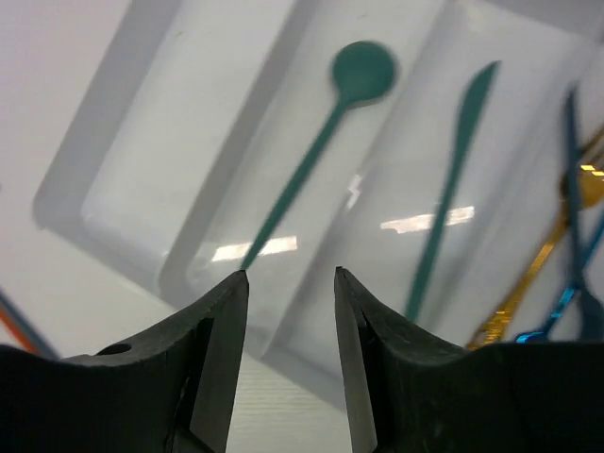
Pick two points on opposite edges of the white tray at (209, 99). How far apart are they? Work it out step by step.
Actual size ≈ 33.2 cm
Edge pixels: (120, 26), (540, 239)
Size in pixels = √((540 - 120)² + (239 - 26)²) = 471 px
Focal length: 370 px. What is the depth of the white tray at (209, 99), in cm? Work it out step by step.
Depth = focal length × actual size / size in pixels = 370 × 33.2 / 471 = 26.1 cm
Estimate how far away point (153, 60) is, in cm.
27.5
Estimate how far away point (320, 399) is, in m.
0.240
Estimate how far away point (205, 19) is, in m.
0.268
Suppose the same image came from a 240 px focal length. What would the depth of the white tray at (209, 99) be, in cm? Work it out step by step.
Depth = focal length × actual size / size in pixels = 240 × 33.2 / 471 = 16.9 cm
